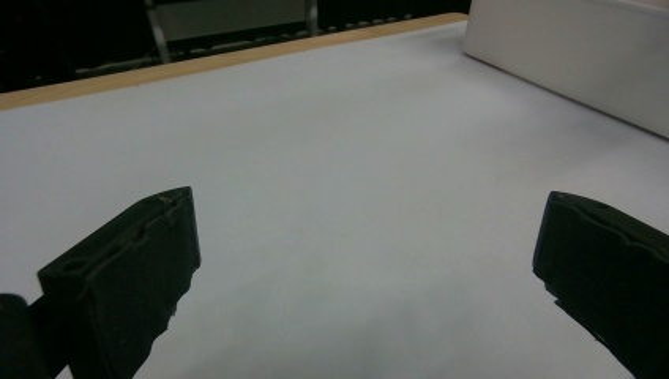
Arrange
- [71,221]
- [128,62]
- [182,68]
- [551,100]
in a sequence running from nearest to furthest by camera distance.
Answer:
1. [71,221]
2. [551,100]
3. [182,68]
4. [128,62]

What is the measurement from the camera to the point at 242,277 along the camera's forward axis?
18.9cm

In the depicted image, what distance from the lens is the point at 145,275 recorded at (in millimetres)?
67

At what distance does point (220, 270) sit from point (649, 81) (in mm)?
380

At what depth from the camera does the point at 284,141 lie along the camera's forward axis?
0.288 m

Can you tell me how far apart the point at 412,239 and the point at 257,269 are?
0.094 m

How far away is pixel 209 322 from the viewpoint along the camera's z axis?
169 mm

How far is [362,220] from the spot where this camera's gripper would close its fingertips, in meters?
0.113

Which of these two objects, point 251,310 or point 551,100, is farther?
point 551,100

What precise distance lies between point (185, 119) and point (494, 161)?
0.886ft

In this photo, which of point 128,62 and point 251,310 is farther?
point 128,62

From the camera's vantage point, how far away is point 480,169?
0.266 meters

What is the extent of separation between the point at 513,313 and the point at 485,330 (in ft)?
0.067

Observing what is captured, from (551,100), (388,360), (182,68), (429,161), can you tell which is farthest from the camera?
(182,68)

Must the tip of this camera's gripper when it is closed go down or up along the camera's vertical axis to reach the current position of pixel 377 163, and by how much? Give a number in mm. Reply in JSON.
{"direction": "up", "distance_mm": 22}

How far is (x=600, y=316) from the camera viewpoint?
7.3cm

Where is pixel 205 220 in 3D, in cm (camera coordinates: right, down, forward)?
(-8.2, 2.0, 21.9)

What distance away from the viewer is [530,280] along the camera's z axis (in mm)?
192

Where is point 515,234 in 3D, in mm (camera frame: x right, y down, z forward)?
(115, 28, 217)

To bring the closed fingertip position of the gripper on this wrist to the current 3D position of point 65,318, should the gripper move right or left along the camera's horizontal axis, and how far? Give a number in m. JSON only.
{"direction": "left", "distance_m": 0.053}

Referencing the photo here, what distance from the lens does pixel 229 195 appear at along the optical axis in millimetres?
237

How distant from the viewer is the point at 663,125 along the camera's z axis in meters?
0.299

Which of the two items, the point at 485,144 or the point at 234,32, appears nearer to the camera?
the point at 485,144

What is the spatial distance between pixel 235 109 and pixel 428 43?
0.979ft

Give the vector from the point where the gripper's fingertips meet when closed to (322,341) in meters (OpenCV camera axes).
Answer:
(-0.016, 0.071, 0.052)

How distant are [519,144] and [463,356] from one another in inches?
7.99

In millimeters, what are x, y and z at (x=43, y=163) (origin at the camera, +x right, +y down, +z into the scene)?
(-221, -20, 258)
